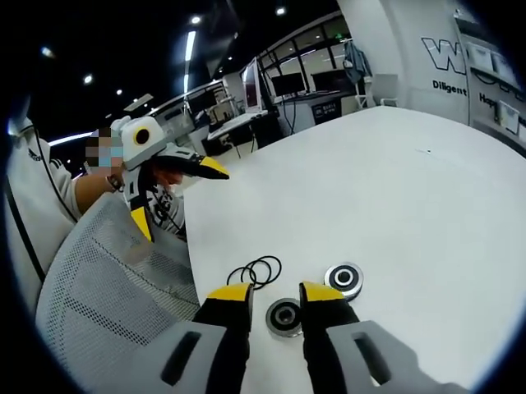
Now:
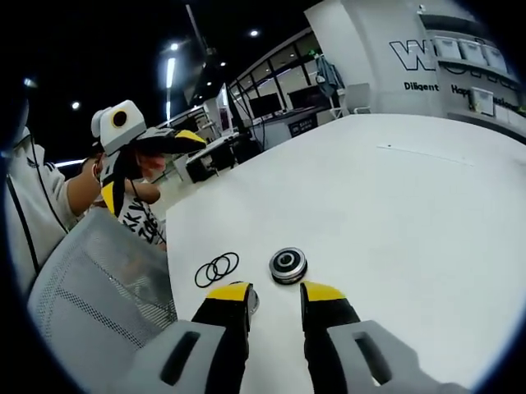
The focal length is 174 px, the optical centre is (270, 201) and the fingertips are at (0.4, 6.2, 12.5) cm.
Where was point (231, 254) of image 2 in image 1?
[270, 257]
